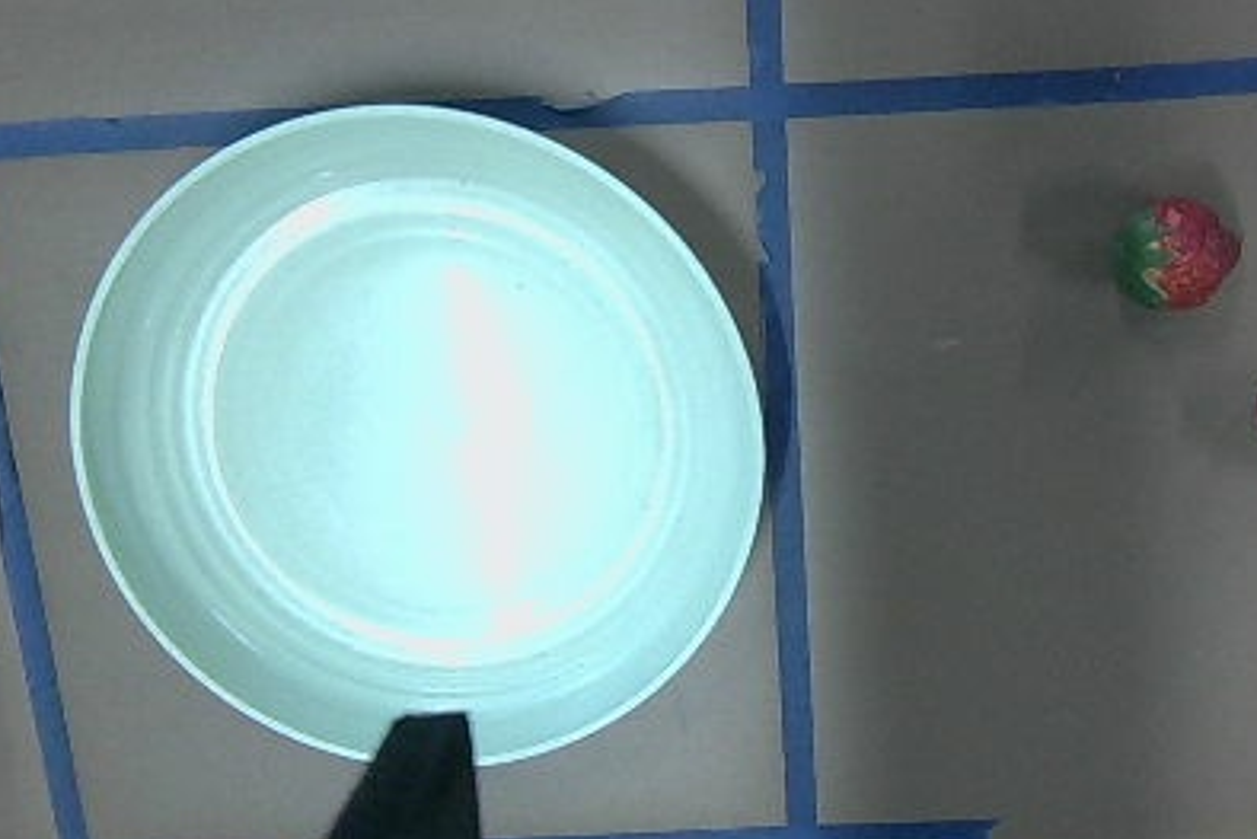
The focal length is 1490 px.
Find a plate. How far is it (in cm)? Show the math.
Pixel: (416, 403)
Endpoints: (71, 416), (759, 448)
Apparent size = √((759 - 71)² + (448 - 416)²) = 689 px
True size ≈ 19.6 cm
Depth = focal length × true size / apparent size = 1490 × 19.6 / 689 = 42.4 cm
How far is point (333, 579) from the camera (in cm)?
45.3
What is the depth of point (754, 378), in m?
0.44
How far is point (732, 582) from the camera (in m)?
0.43
